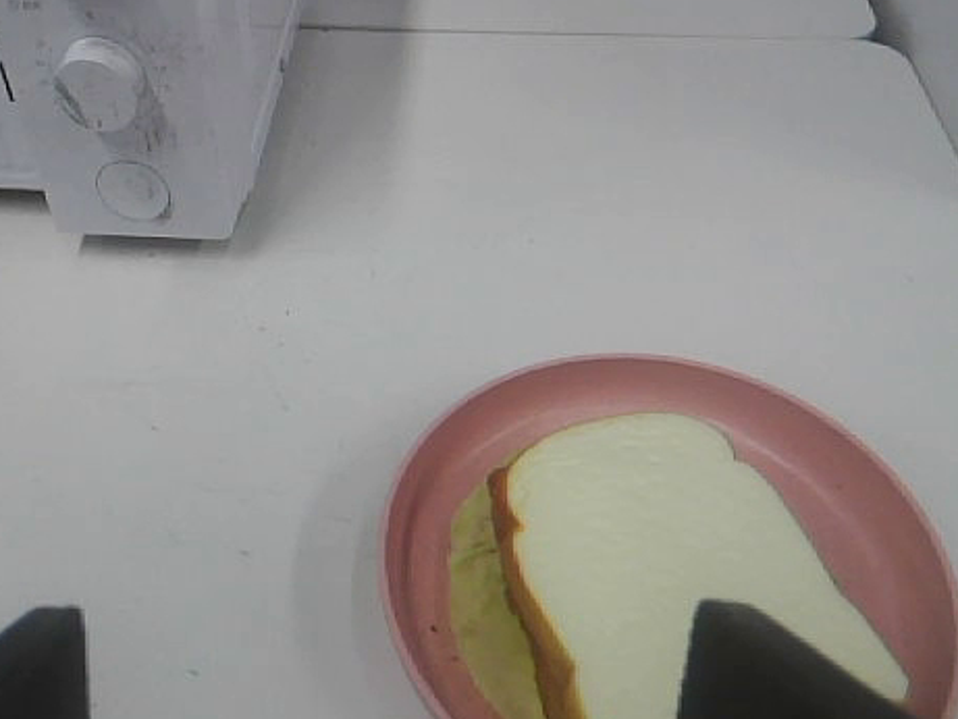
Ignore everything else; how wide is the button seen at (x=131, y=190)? 3.5 cm
